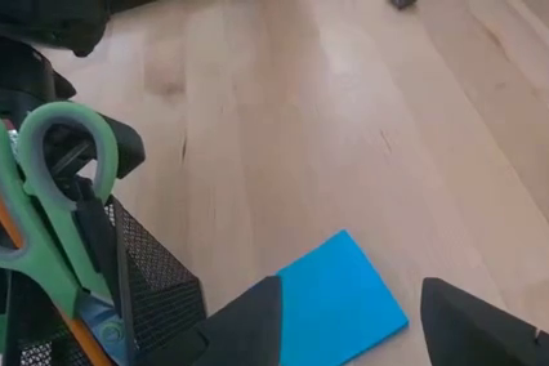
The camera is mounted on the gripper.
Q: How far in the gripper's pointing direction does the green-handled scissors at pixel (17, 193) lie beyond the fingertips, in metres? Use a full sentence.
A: Ignoring sideways offset, the green-handled scissors at pixel (17, 193) is ahead of the fingertips along the approach axis by 0.083 metres.
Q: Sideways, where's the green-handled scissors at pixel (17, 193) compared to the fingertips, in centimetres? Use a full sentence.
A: Relative to the jaws, the side-to-side position of the green-handled scissors at pixel (17, 193) is 14.7 centimetres left.
